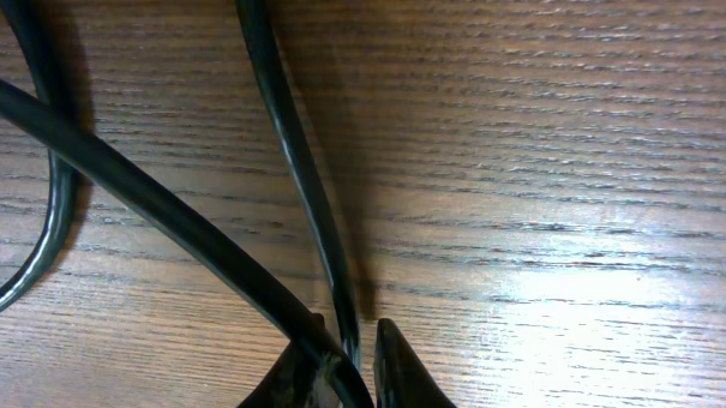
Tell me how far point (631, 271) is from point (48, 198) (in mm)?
146

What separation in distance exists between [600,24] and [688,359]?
85mm

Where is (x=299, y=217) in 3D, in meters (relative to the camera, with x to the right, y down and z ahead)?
(-0.016, 0.003, 0.095)

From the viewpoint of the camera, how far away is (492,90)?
0.08m

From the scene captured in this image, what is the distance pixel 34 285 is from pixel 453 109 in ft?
0.43

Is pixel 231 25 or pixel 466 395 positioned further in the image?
pixel 466 395

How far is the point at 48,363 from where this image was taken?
13.0cm

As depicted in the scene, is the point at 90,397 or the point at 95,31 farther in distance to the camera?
the point at 90,397

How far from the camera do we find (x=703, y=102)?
75 mm

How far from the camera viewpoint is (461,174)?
8.6 cm

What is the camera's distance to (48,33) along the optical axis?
8.3 centimetres

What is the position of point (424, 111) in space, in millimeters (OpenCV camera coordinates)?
(13, -19, 81)

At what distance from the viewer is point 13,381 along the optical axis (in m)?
0.14

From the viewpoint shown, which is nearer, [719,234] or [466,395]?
[719,234]

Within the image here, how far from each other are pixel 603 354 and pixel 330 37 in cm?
10.1

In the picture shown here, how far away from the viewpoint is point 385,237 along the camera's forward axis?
94 millimetres

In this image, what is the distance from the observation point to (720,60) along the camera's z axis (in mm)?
72
